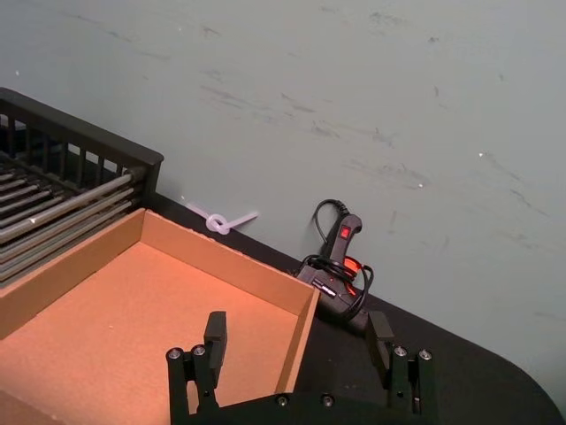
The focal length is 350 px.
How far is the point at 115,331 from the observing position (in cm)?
27.4

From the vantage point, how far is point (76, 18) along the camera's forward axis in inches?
16.65

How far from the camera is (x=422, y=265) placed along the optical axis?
40.1 cm

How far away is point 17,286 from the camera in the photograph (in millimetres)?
234

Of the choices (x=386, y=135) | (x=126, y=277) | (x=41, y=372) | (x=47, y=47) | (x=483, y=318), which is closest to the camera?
(x=41, y=372)

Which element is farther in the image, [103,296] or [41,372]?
[103,296]

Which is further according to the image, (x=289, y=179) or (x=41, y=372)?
(x=289, y=179)

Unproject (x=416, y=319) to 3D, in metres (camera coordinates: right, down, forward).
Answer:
(0.160, 0.124, 0.423)

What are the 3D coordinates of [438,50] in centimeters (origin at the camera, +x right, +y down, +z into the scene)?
(14.2, -15.5, 32.0)

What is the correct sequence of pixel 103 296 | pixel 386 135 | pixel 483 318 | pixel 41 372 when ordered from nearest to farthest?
pixel 41 372, pixel 103 296, pixel 386 135, pixel 483 318

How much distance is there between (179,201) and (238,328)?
0.224 m

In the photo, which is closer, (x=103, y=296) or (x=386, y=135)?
(x=103, y=296)

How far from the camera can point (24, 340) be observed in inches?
9.60

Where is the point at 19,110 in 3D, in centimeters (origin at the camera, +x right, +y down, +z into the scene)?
(-28.0, -11.3, 36.3)

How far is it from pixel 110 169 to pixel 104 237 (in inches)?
6.51

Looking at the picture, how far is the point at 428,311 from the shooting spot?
0.421m

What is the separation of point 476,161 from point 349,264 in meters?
0.163

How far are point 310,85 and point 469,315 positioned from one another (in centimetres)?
31.9

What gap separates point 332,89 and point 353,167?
0.280 ft

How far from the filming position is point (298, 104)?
14.86 inches

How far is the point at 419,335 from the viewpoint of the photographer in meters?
0.398

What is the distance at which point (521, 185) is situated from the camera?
338 mm

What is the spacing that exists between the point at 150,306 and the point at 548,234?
391 mm
